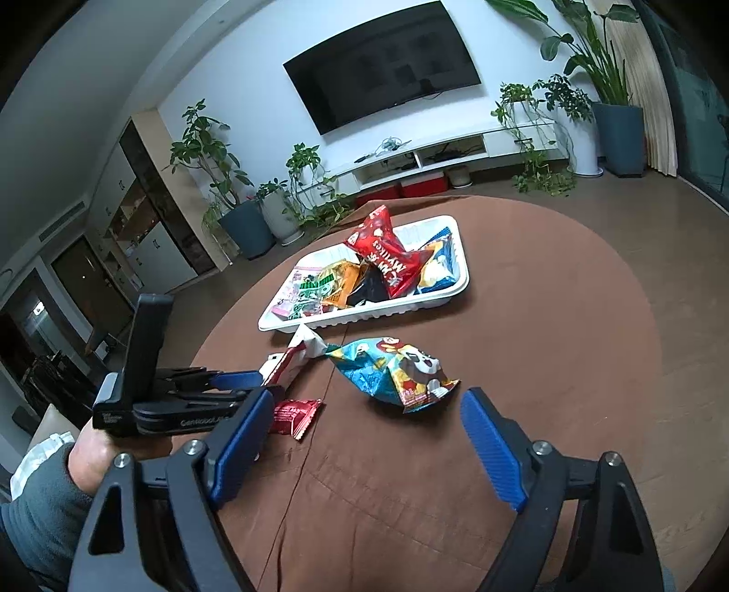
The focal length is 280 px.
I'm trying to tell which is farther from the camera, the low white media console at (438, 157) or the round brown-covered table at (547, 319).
The low white media console
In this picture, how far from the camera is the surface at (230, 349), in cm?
Approx. 40.9 centimeters
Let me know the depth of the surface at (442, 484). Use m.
Approx. 0.155 meters
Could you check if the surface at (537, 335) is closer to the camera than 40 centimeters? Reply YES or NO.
YES
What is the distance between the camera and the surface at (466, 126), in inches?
Approx. 65.1 inches
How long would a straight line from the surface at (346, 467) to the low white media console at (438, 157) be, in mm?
Approx. 2112 millimeters
